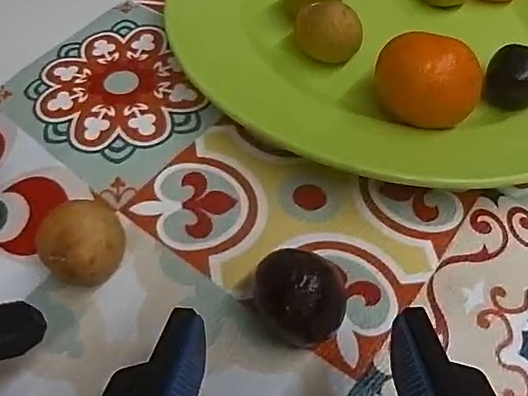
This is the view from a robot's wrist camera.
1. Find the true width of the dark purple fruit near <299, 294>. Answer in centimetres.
2.8 cm.
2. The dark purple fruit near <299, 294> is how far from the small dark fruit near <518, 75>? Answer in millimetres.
127 mm.
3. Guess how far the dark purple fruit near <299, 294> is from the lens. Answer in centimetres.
14.3 cm.
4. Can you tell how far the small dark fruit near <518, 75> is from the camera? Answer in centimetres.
20.0 cm.
